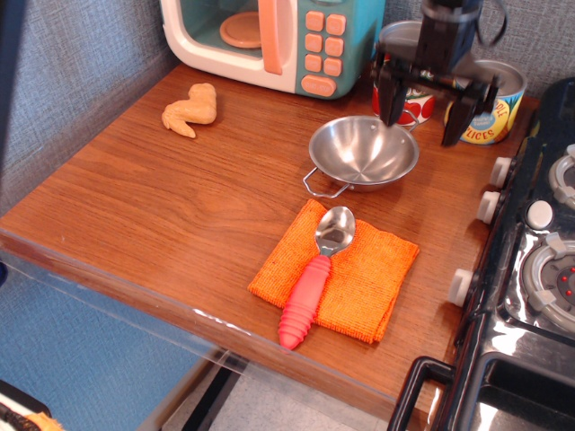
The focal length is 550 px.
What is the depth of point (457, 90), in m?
0.425
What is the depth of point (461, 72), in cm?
41.0
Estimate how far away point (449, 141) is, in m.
0.440
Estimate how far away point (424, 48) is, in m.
0.407
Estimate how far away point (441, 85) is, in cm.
43.0
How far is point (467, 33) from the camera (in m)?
0.406
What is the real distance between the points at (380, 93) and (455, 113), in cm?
6.4
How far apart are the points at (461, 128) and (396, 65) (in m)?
0.072
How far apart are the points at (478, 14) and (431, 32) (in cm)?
4.4
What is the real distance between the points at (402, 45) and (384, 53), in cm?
1.7
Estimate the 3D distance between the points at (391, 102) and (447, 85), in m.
0.046
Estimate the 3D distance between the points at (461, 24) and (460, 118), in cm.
7.2
